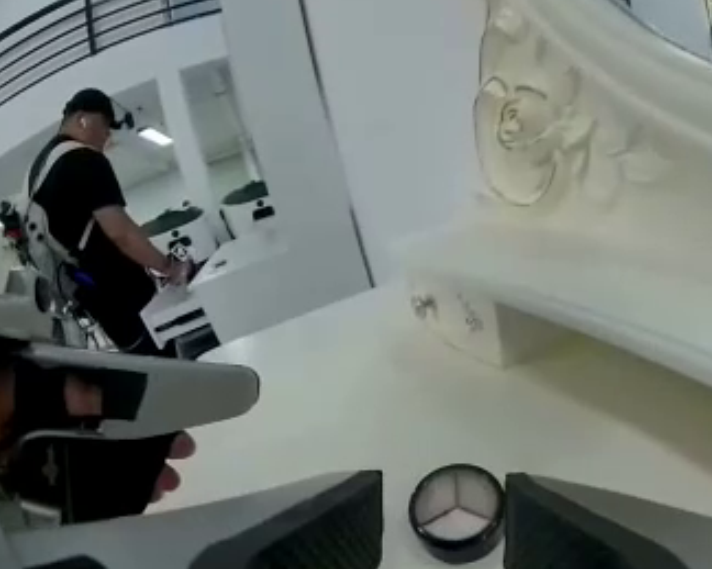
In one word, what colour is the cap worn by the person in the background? Black
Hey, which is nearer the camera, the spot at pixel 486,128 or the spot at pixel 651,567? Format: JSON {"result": "spot at pixel 651,567"}
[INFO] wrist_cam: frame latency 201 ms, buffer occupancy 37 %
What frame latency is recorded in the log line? The recorded frame latency is 201 ms.
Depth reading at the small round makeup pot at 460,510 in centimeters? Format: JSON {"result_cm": 13.4}
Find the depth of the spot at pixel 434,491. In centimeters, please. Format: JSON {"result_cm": 14.9}
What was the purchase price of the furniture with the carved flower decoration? The price of the furniture cannot be determined from the photo.
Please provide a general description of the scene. A small round container with a three-part interior rests on a pale tabletop between the tips of a gripper, beside furniture decorated with a carved flower. In the background, a person wearing a harness with white straps stands at another piece of furniture. A railing is visible at the upper left.
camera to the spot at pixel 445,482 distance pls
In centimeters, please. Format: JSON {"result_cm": 15.2}
